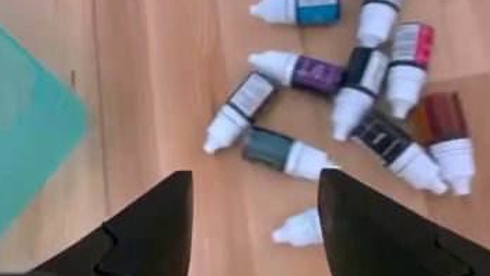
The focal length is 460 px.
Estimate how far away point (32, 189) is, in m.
0.256
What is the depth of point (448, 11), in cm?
24.0
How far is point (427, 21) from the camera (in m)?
0.241
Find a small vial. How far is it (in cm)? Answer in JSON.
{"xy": [272, 150], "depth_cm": 22.3}
